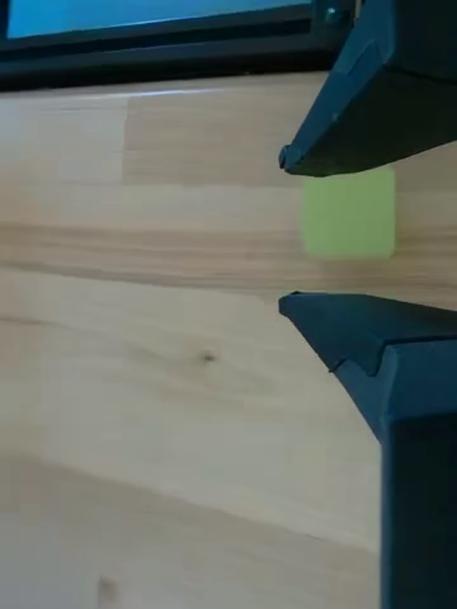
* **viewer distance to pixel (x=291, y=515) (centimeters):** 17.6
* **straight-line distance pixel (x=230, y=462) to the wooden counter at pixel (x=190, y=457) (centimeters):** 1.9
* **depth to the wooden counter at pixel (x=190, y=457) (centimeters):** 19.1
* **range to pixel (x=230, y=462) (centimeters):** 18.4
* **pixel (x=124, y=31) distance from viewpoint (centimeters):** 19.2
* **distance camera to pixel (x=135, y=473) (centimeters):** 20.2
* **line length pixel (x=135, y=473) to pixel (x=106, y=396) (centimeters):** 3.9
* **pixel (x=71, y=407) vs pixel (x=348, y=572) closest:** pixel (x=348, y=572)
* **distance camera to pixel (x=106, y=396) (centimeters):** 20.7
